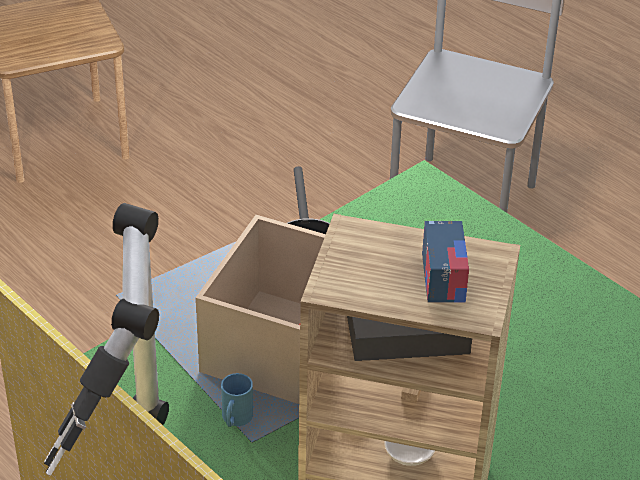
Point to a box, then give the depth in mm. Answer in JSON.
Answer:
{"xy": [445, 261], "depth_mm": 2517}

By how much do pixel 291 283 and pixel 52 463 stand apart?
96.9cm

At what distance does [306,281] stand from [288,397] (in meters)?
0.308

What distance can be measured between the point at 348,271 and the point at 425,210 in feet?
3.665

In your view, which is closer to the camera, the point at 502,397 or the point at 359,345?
the point at 359,345

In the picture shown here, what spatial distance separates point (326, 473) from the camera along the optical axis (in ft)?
9.293

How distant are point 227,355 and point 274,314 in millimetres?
243

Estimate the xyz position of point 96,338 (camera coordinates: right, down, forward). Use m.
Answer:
(-0.690, 0.304, 4.599)

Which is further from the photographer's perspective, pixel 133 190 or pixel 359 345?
pixel 133 190

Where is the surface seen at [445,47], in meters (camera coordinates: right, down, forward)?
(0.496, -0.761, 5.889)

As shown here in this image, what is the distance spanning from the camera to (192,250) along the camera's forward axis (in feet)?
16.158

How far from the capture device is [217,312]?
3.112 metres

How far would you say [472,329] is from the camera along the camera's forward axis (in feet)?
8.213

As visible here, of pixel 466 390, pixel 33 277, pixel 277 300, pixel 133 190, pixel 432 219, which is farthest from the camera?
pixel 133 190

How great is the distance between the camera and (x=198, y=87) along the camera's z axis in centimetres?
564.7

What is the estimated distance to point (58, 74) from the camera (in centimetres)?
569.7

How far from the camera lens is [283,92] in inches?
221.73

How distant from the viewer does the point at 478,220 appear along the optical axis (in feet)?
12.050
